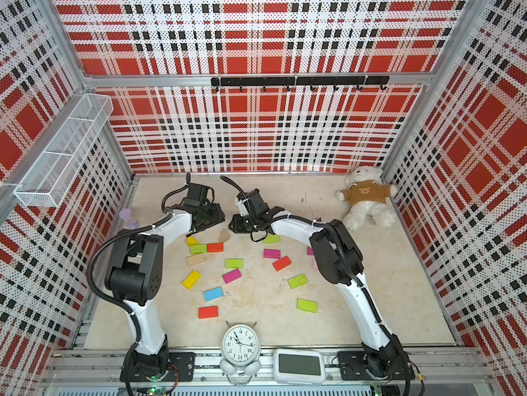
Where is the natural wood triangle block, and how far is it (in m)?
(224, 235), 1.028 m
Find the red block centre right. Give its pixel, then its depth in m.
(280, 264), 0.953 m
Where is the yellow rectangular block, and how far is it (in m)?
(191, 279), 0.914 m
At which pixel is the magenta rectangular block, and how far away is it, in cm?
(228, 277), 91.8 cm
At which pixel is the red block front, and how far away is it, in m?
(212, 312), 0.848 m
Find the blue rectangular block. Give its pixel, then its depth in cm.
(212, 294), 88.7 cm
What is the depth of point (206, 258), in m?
0.968
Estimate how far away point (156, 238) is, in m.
0.535
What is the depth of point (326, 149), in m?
1.195
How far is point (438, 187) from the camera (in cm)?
93.0
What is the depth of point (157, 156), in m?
1.214
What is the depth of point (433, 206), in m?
0.950
